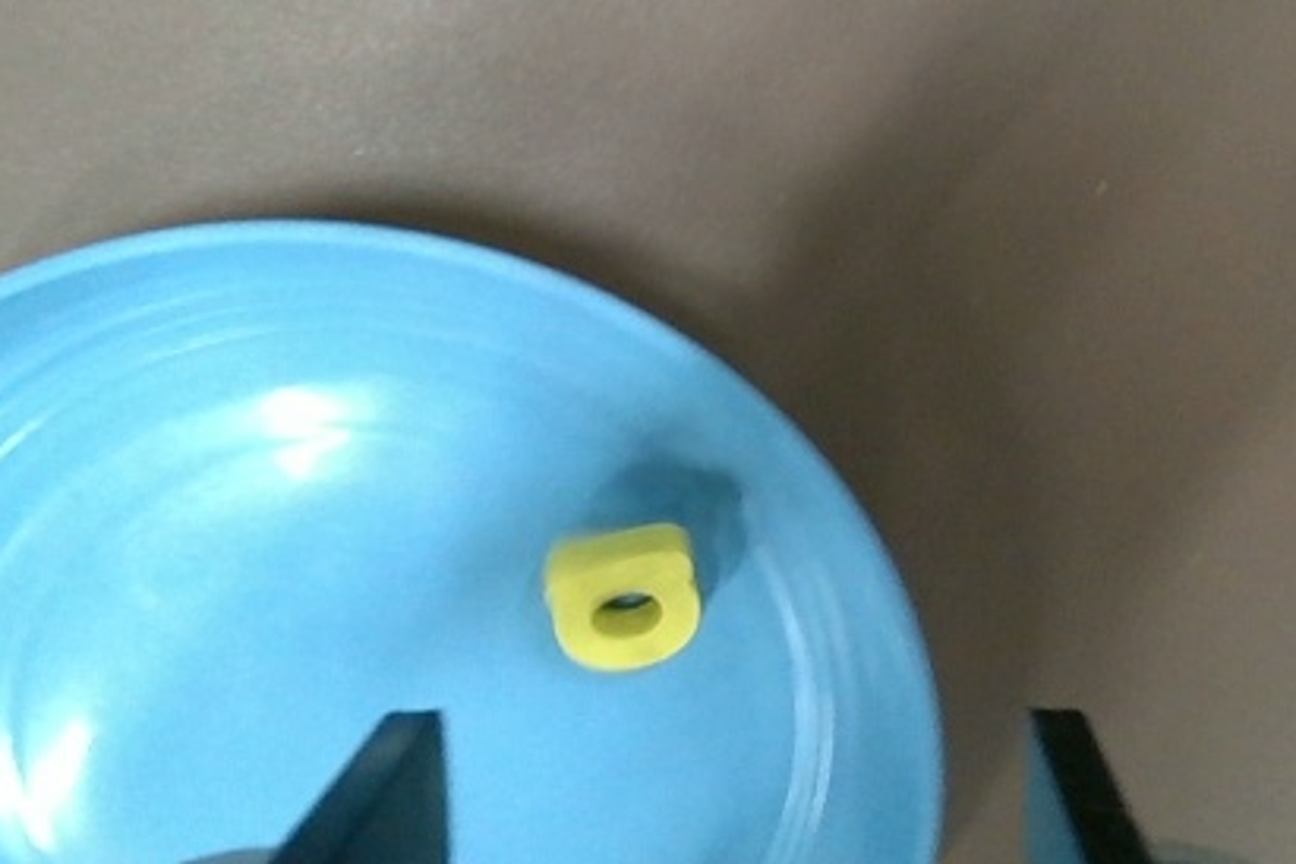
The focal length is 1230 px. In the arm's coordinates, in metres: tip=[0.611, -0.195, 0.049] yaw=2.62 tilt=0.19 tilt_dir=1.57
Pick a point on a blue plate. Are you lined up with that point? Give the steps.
Blue plate: at (184, 502)
Where the gripper would land: (727, 583)
Offset right in the image ≈ -0.088 m
Offset up in the image ≈ 0.020 m
Image right, in the arm's axes = (cos(yaw), sin(yaw)) = (cos(2.62), sin(2.62)) = (-0.867, 0.498)
Image up, in the arm's axes = (-sin(yaw), cos(yaw)) = (-0.498, -0.867)
Move = offset right * image right + offset up * image up = -0.088 * (-0.867, 0.498) + 0.020 * (-0.498, -0.867) = (0.066, -0.061) m
Target = tip + move = (0.611, -0.195) + (0.066, -0.061) = (0.677, -0.256) m
Distance to move = sqrt(0.066^2 + (-0.061)^2) = 0.090 m
Lined up (within 0.02 m)? 0.090 >= 0.02, so no
